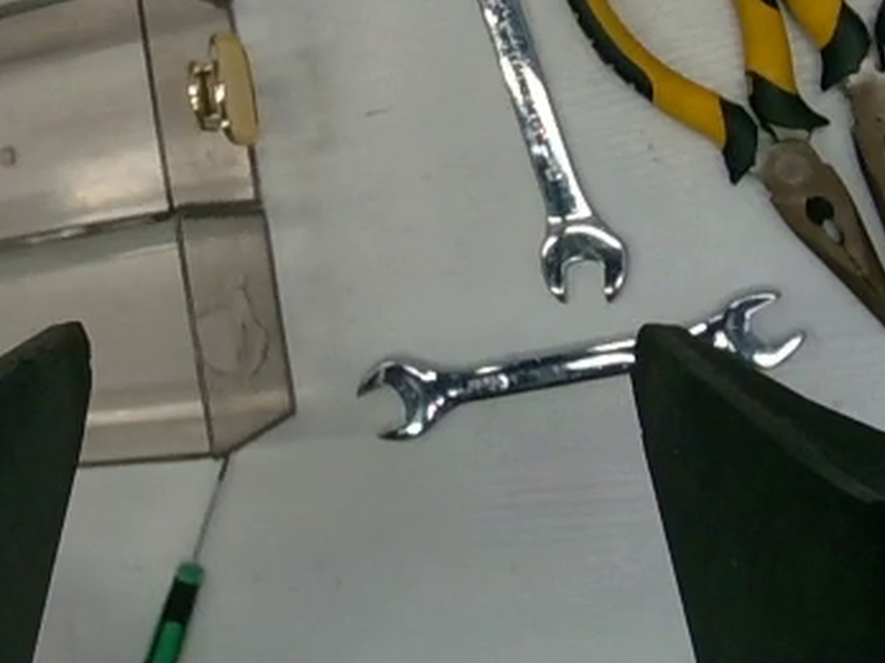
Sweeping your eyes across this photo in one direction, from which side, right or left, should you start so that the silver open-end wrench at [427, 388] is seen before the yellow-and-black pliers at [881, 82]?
Left.
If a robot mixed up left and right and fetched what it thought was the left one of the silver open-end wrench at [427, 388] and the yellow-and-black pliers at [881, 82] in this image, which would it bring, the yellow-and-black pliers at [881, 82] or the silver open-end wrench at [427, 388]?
The yellow-and-black pliers.
